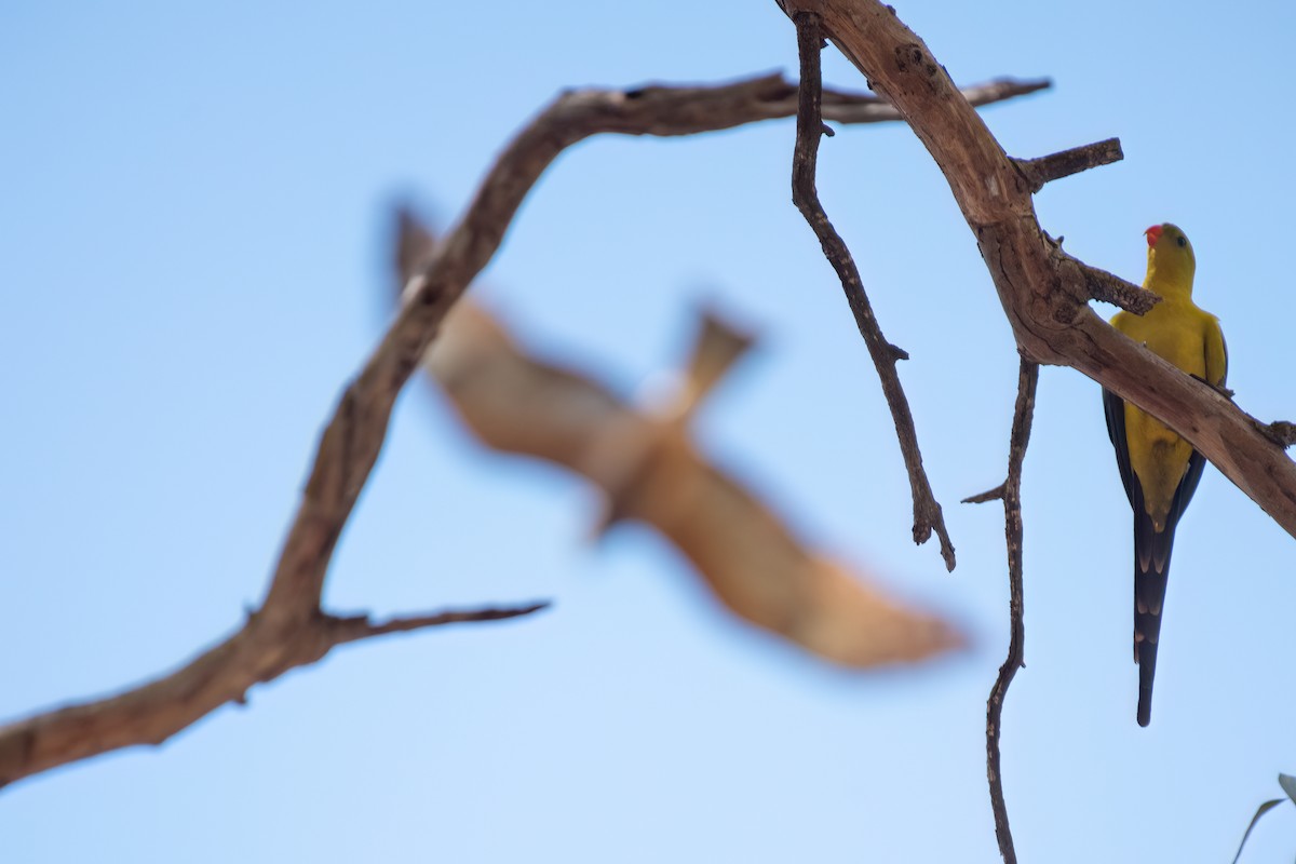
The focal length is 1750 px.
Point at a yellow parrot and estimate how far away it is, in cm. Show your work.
Location: (1153, 441)
Edge pixels: (1138, 720), (1177, 227)
Span in pixels = √((1177 − 1138)² + (720 − 227)²) = 495 px
Actual span ≈ 41.8 cm
Distance = focal length × actual span ÷ span in pixels = 1750 × 41.8 ÷ 495 = 147.8 cm
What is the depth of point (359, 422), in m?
0.988
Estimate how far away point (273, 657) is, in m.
0.957
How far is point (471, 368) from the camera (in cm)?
206.8
